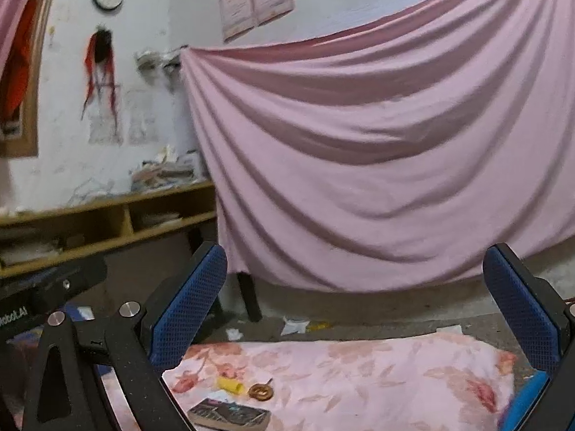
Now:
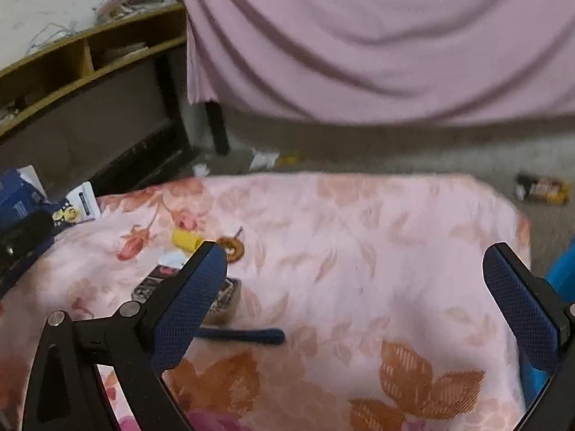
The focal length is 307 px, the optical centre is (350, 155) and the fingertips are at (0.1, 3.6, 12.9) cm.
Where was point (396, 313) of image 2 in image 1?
[378, 427]
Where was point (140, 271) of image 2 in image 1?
[191, 401]
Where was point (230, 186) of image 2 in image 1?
[262, 350]
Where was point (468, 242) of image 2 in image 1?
[437, 378]
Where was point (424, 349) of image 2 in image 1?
out of view
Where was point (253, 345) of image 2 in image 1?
out of view
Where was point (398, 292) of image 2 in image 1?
[381, 414]
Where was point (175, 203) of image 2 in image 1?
[219, 359]
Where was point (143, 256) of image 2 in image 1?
[193, 392]
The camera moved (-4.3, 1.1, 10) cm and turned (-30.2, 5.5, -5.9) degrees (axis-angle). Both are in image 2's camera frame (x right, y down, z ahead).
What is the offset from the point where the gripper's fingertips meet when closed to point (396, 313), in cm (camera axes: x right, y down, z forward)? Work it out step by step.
Match in image 1: (378, 427)
Lens distortion: too large to triangulate
Depth by eye: about 16.0 cm
Right of the camera: about 2.7 cm
Down from the camera: about 9.2 cm
Offset = (right, down, depth) - fingertips = (2.7, 9.2, 16.0) - (0.1, 3.6, 12.9) = (2.6, 5.6, 3.1) cm
Between the fingers? no
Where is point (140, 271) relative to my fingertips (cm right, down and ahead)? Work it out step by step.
Match in image 1: (191, 401)
Lens distortion: too large to triangulate
Depth by eye: about 19.0 cm
Right of the camera: about -16.9 cm
Down from the camera: about 9.3 cm
Offset = (right, down, depth) - fingertips = (-16.9, 9.3, 19.0) - (0.1, 3.6, 12.9) = (-17.0, 5.7, 6.1) cm
Between the fingers? no
